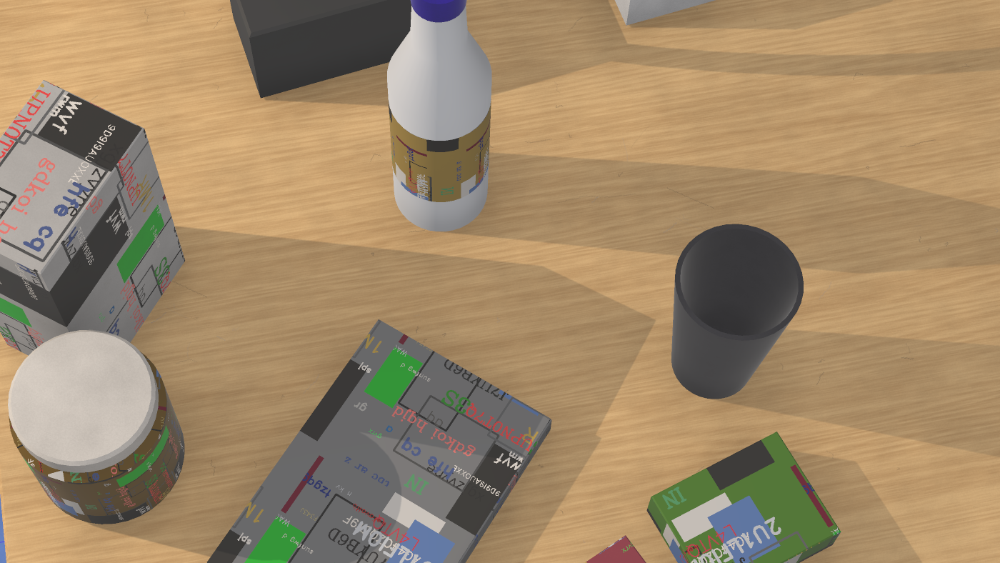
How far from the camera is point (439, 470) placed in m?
1.04

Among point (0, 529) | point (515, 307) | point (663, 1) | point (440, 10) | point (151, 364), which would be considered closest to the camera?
point (440, 10)

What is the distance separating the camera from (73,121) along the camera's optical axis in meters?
0.96

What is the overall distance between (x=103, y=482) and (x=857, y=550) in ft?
1.43

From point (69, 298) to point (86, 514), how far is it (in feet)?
0.43

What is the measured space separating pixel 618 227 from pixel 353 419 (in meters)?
0.21

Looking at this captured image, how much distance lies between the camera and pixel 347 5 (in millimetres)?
1105

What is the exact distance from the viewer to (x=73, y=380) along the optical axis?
96.7 cm

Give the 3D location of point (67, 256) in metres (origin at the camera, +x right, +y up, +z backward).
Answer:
(-0.231, 0.013, -0.944)

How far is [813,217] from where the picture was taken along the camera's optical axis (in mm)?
1135

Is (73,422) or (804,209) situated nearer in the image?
(73,422)

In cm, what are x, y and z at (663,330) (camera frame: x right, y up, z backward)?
(10.2, -3.0, -109.8)

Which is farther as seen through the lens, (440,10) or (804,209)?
(804,209)

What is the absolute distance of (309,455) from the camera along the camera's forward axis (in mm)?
1038

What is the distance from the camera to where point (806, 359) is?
1092 millimetres

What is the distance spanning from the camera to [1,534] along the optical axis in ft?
5.82

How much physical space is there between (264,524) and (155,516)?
69mm
